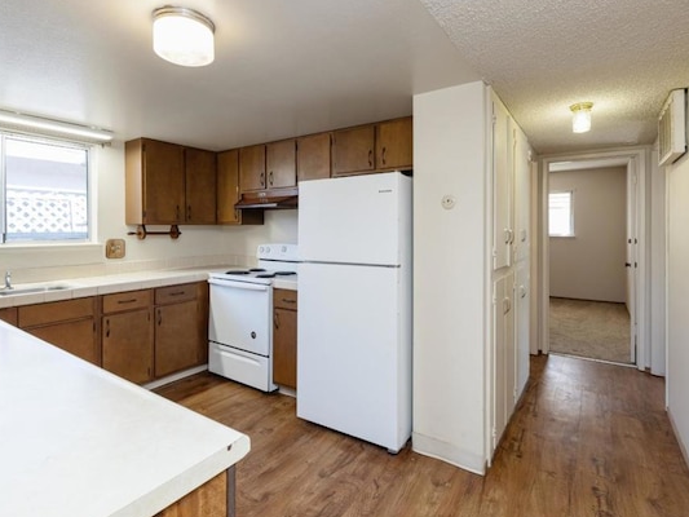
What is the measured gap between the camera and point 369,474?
2052 millimetres

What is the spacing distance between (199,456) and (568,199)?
24.5 ft

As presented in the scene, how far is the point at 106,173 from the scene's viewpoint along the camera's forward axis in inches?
131

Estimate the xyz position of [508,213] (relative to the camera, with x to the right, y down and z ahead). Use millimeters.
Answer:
(1060, -288, 2461)

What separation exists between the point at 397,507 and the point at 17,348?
1.67 meters

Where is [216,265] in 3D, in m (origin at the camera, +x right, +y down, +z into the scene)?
(-1.38, 0.08, 4.14)

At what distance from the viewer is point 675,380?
2.37 meters

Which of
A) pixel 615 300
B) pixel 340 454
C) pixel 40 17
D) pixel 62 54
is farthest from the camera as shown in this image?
pixel 615 300

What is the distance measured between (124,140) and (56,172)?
0.59 meters

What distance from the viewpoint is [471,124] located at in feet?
6.64

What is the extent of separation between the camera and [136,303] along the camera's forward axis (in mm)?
2951

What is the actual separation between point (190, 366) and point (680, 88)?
12.8ft

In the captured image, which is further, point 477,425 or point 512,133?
point 512,133

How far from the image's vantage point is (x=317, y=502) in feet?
6.08

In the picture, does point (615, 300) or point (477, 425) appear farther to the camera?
point (615, 300)

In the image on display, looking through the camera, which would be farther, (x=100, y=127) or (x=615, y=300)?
(x=615, y=300)

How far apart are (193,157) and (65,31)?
7.01 feet

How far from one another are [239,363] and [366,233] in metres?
1.71

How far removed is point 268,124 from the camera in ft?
9.42

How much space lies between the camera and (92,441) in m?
0.71

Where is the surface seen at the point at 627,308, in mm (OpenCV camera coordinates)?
(4418, 775, 5955)

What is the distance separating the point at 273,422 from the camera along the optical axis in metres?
2.63

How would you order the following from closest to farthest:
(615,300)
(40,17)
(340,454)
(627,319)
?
(40,17)
(340,454)
(627,319)
(615,300)
